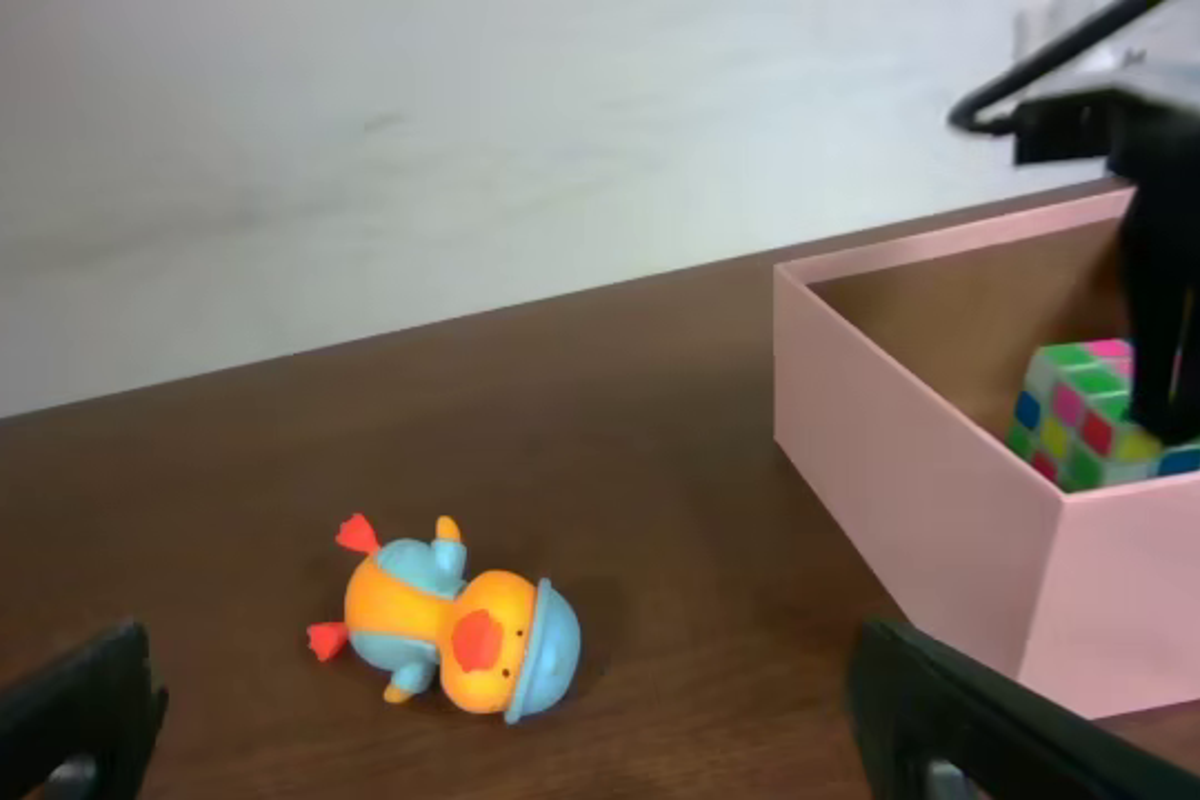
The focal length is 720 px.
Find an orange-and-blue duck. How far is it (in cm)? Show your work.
Pixel: (485, 632)
Edge pixels: (347, 588), (577, 657)
Apparent size = sqrt((577 - 347)^2 + (657 - 588)^2) = 240 px
Real size ≈ 9.7 cm
Distance = focal length * real size / apparent size = 720 * 9.7 / 240 = 29.1 cm
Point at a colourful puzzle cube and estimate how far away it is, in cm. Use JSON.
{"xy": [1087, 447], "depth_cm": 28.2}
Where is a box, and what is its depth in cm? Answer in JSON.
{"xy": [1056, 581], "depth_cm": 20.0}
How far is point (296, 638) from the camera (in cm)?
33.7
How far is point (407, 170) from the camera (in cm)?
56.5
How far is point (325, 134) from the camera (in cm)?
54.6
